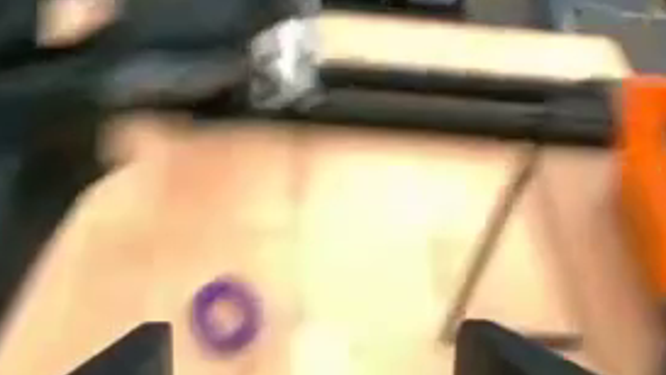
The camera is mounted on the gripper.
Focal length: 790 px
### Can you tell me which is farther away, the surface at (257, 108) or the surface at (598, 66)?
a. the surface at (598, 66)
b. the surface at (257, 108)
a

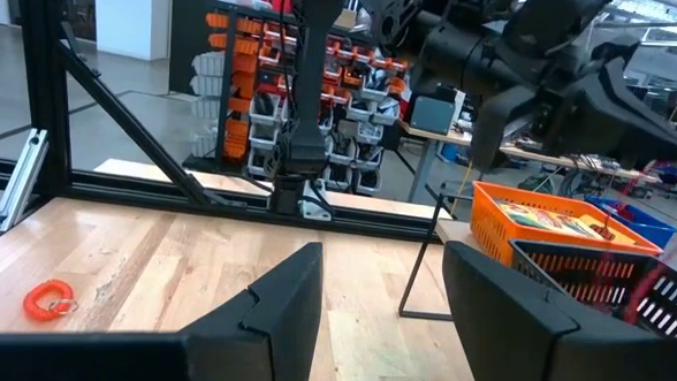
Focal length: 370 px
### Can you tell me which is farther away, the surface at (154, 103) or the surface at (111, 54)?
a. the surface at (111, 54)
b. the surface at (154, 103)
a

